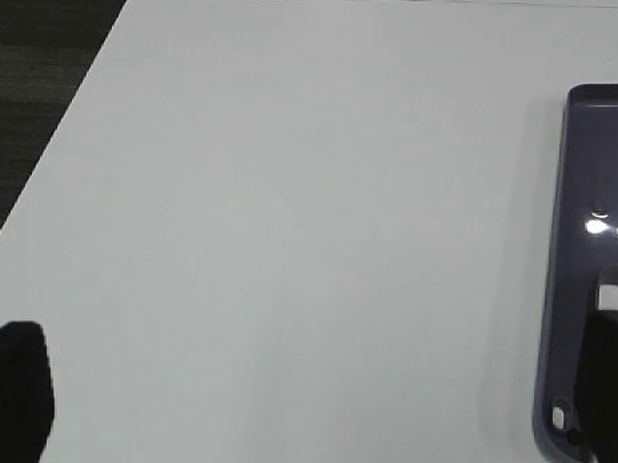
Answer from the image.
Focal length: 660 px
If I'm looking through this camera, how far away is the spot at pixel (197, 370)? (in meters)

0.406 m.

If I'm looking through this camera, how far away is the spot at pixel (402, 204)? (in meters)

0.481 m.

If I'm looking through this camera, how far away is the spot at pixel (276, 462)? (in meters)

0.374 m.

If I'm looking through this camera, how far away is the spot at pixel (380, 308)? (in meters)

0.430 m.

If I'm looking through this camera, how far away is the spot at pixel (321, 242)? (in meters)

0.461 m.

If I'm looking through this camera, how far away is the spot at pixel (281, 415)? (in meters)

0.389 m.

